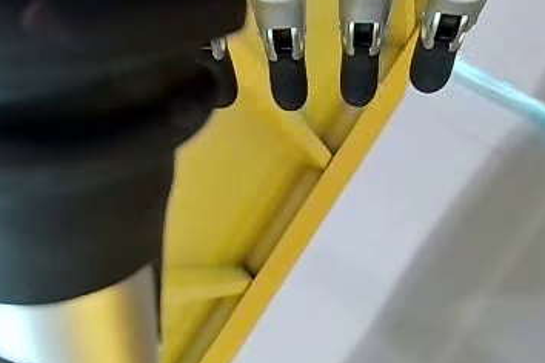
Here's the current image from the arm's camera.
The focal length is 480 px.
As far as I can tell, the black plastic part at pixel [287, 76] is 17 cm from the camera.
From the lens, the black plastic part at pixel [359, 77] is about 18 cm away.
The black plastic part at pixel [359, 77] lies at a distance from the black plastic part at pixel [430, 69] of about 3 cm.
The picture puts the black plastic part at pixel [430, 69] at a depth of 16 cm.
